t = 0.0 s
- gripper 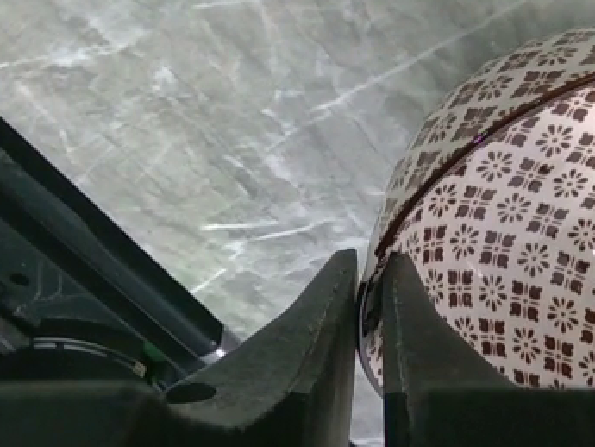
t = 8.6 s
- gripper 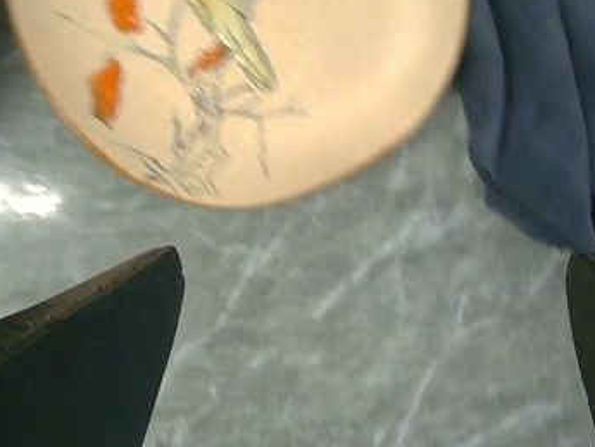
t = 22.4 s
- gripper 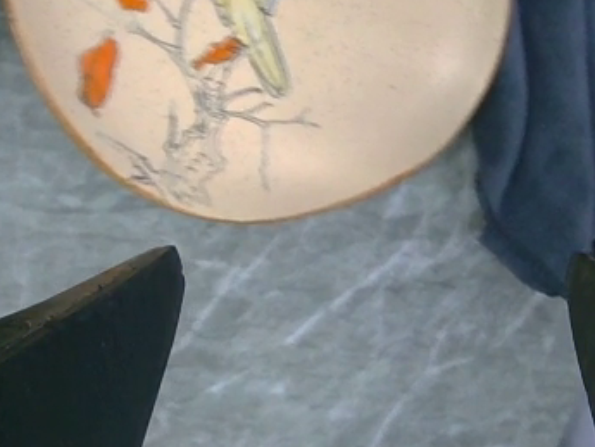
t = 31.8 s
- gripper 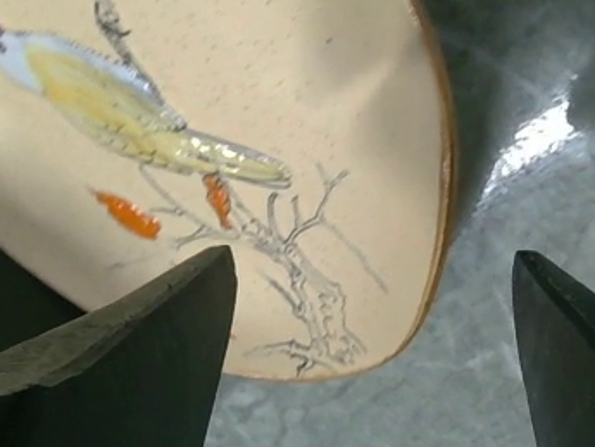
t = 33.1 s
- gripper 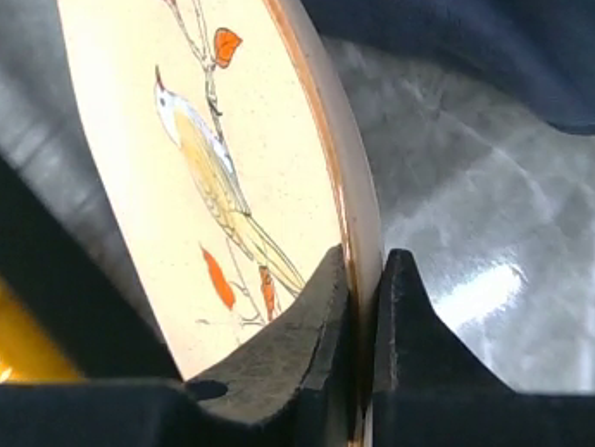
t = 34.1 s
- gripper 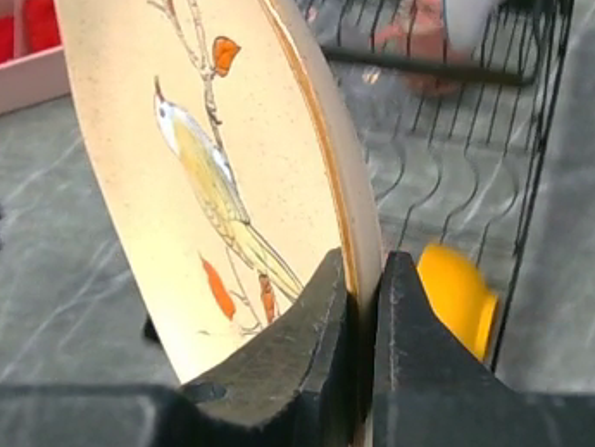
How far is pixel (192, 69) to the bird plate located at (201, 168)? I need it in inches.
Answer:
1.4
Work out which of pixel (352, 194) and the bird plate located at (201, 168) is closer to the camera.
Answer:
pixel (352, 194)
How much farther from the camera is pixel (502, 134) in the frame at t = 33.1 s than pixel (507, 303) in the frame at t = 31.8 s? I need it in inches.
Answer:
2.7
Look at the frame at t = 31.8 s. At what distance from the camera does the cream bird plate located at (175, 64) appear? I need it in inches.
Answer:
7.4
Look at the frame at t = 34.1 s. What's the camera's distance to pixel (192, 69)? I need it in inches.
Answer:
7.9
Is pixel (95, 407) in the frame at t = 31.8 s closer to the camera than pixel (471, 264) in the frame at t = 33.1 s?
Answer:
Yes
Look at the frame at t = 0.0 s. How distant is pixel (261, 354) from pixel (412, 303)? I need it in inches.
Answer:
1.2
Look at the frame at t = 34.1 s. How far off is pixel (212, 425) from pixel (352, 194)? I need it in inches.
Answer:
3.2
